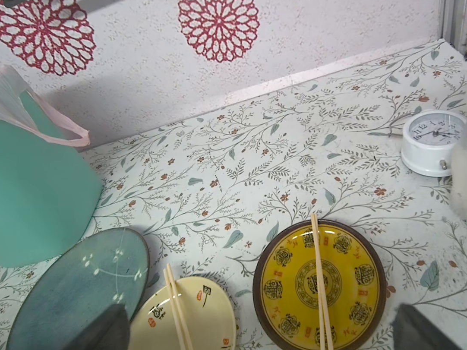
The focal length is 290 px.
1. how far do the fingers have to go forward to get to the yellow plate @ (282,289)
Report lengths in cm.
Along the tool axis, the yellow plate @ (282,289) sits beyond the tool tip by 18.6 centimetres.
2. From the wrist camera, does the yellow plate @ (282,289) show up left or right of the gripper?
Relative to my fingers, the yellow plate @ (282,289) is on my right.
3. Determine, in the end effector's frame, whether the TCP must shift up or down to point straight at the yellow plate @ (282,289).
In the gripper's own frame, pointing straight at the yellow plate @ (282,289) requires the gripper to move down.
